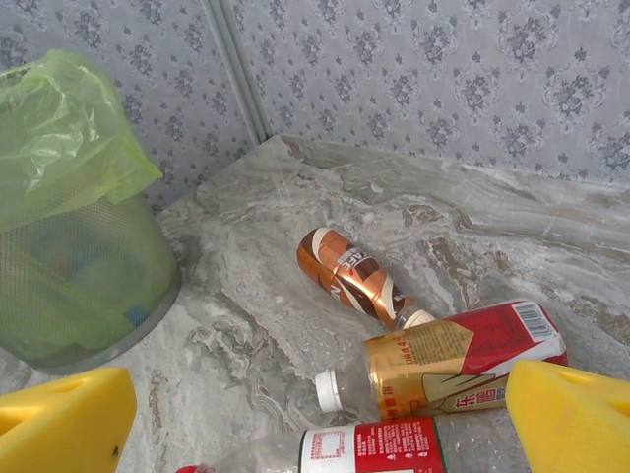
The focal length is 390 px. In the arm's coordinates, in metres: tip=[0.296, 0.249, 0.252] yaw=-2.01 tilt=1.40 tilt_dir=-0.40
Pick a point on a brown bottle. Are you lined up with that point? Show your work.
Brown bottle: at (342, 268)
Spot straight below the gripper: below the image
Error right in the image ≈ -0.015 m
Error up in the image ≈ 0.241 m
Image right, in the arm's axes = (cos(yaw), sin(yaw)) = (cos(-2.01), sin(-2.01)) = (-0.425, -0.905)
Image up, in the arm's axes = (-sin(yaw), cos(yaw)) = (0.905, -0.425)
Move = error right × image right + error up × image up = -0.015 × (-0.425, -0.905) + 0.241 × (0.905, -0.425) = (0.224, -0.089) m
Goal = tip + move = (0.296, 0.249) + (0.224, -0.089) = (0.520, 0.160) m
Length of the move = √(0.224² + (-0.089)²) = 0.241 m
Lined up (within 0.02 m)? 0.241 ≥ 0.02, so no
